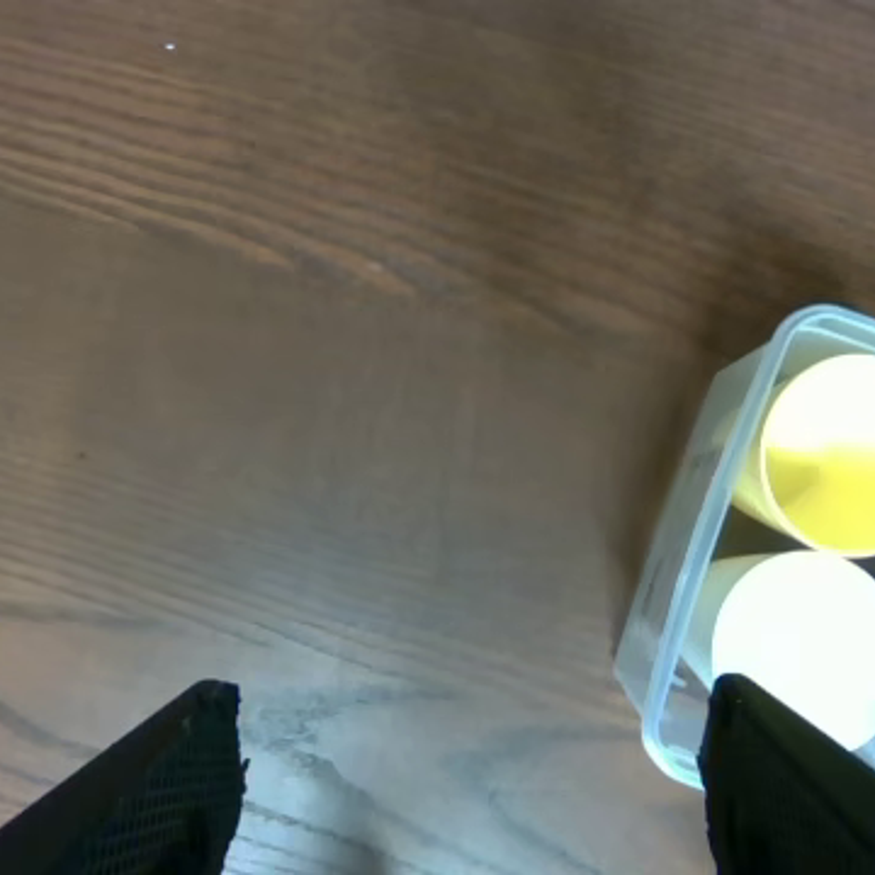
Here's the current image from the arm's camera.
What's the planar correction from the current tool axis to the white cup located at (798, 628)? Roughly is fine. To center the white cup located at (798, 628) on the tool axis, the gripper moves 13 centimeters to the right and 12 centimeters down.
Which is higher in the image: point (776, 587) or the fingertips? Point (776, 587) is higher in the image.
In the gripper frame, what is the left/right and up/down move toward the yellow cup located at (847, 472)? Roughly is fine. Shift 16 centimeters to the right and 8 centimeters down.
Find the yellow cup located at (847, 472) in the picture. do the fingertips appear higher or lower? The fingertips are lower in the picture.
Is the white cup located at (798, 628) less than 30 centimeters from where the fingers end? yes
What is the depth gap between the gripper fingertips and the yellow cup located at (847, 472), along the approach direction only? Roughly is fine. Close to 22 centimeters.
